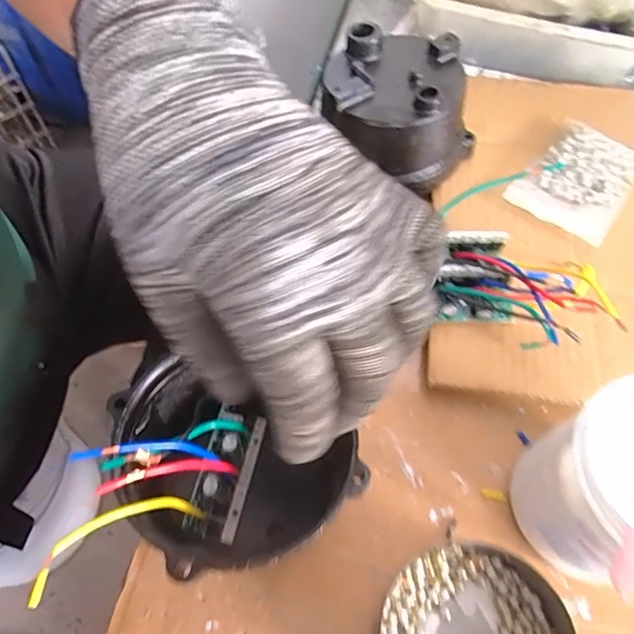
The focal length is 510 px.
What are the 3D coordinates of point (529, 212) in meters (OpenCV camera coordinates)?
(0.172, -0.083, 0.429)

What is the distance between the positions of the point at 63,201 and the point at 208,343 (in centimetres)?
37.0

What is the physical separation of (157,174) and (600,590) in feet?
1.09

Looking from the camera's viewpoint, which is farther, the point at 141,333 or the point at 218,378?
the point at 141,333

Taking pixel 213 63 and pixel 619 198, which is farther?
pixel 619 198

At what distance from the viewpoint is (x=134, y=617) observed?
0.28m

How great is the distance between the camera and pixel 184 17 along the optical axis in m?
0.18

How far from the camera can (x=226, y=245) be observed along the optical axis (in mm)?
161

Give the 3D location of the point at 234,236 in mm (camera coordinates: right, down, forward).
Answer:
(-25, -24, 161)

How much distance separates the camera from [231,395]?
215 mm

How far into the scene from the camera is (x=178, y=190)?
16.8cm

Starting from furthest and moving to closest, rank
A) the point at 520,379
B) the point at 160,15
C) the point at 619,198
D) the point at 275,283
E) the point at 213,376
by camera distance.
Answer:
the point at 619,198
the point at 520,379
the point at 213,376
the point at 160,15
the point at 275,283

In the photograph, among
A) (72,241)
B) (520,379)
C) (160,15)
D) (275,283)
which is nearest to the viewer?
(275,283)

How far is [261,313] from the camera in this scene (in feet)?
0.53

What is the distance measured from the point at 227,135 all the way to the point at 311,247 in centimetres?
4.7

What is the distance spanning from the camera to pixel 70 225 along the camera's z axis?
49.6cm

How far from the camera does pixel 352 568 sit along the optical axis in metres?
0.31

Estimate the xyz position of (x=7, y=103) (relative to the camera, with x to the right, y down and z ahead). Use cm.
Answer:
(-47.9, -32.6, 82.4)

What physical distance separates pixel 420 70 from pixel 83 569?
0.84 m

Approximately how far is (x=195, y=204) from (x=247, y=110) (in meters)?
0.04

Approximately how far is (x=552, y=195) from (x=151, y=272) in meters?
0.37

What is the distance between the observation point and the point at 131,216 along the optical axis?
0.590 feet
